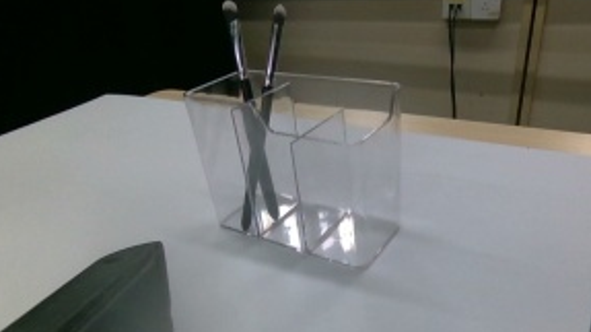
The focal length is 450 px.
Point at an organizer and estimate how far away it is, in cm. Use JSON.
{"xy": [297, 147], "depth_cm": 25.2}
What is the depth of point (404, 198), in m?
0.349
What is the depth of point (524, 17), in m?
1.287
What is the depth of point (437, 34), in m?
1.404
